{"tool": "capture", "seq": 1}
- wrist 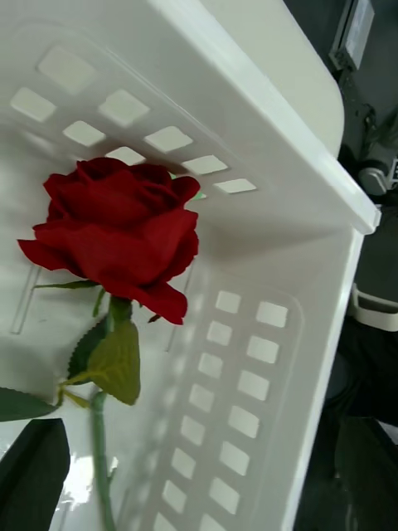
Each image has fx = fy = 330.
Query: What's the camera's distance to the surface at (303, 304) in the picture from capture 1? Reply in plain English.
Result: Relative to the camera, the surface at (303, 304) in the picture from capture 1 sits at a depth of 22.0cm.
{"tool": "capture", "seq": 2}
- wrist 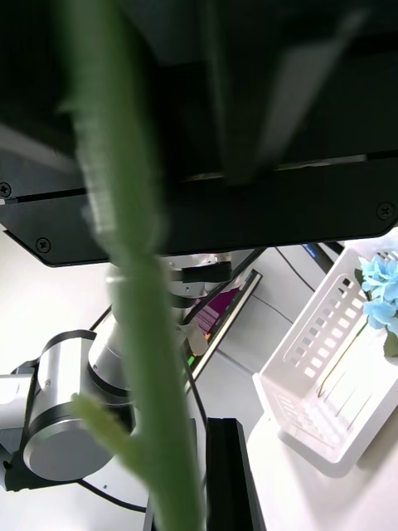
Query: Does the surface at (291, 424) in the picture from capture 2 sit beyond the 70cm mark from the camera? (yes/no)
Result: no
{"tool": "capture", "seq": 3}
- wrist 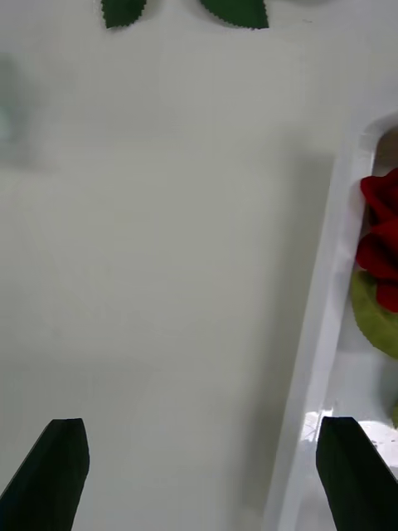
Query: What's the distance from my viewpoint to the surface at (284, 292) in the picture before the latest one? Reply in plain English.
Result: The distance from the camera to the surface at (284, 292) in the picture before the latest one is 225.4cm.
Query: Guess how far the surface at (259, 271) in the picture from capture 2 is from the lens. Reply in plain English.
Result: The camera is separated from the surface at (259, 271) in the picture from capture 2 by 226.9cm.
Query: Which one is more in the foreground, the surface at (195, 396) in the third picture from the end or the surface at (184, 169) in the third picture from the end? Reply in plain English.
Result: Checking the surface at (195, 396) in the third picture from the end against the surface at (184, 169) in the third picture from the end, the one with less depth is the surface at (184, 169) in the third picture from the end.
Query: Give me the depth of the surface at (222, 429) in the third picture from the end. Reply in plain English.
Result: The surface at (222, 429) in the third picture from the end has a depth from the camera of 23.5cm.
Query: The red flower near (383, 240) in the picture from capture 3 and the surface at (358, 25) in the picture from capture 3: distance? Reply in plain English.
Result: The straight-line distance between the red flower near (383, 240) in the picture from capture 3 and the surface at (358, 25) in the picture from capture 3 is 13.8cm.
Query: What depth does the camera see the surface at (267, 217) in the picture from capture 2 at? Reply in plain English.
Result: The camera sees the surface at (267, 217) in the picture from capture 2 at a depth of 8.3cm.
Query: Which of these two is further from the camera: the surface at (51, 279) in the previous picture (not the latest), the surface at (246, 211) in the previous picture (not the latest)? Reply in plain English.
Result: For the surface at (51, 279) in the previous picture (not the latest) versus the surface at (246, 211) in the previous picture (not the latest), the deeper object is the surface at (51, 279) in the previous picture (not the latest).
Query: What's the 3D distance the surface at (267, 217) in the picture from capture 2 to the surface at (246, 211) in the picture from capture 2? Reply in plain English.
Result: Taking depth into account, the surface at (267, 217) in the picture from capture 2 and the surface at (246, 211) in the picture from capture 2 are 0.6cm apart.
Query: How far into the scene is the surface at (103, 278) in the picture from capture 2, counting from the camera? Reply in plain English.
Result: The range from the camera to the surface at (103, 278) in the picture from capture 2 is 228.1cm.
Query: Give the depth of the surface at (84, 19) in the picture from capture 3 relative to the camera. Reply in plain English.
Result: Looking through the camera, the surface at (84, 19) in the picture from capture 3 is about 20.4cm away.
